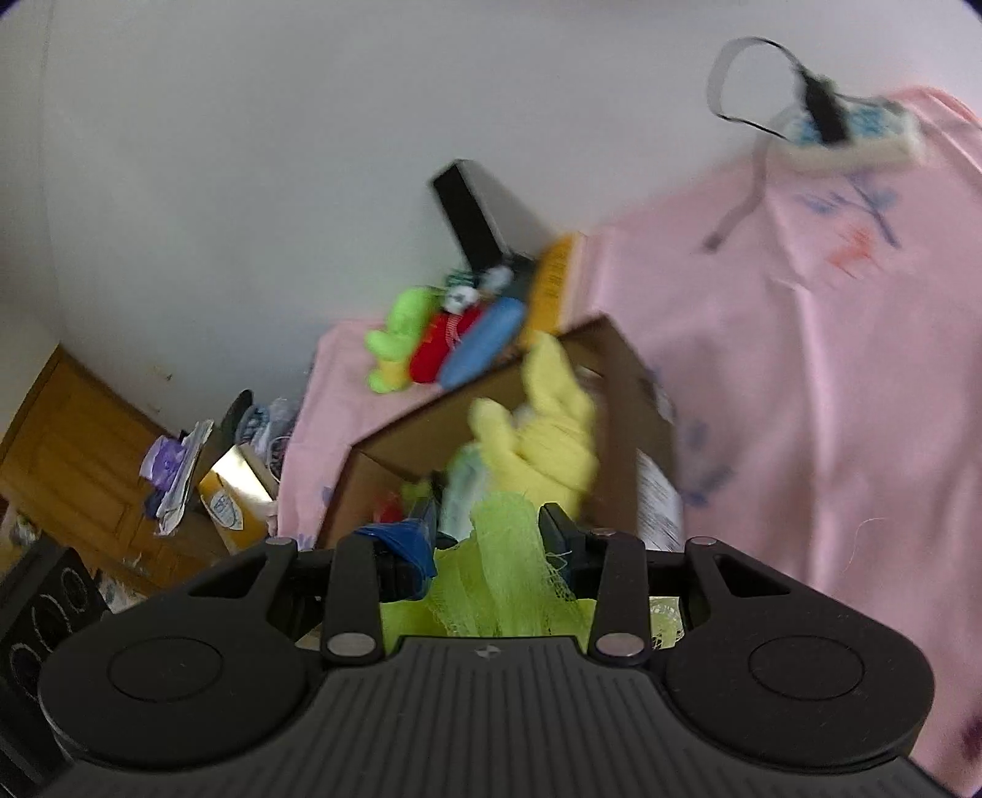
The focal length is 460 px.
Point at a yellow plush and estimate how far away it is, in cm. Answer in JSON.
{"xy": [544, 461], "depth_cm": 24.0}
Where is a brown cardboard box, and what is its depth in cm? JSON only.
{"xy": [632, 491], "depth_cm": 24.4}
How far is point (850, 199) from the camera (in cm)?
31.2
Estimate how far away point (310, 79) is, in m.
0.517
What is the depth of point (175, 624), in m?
0.051
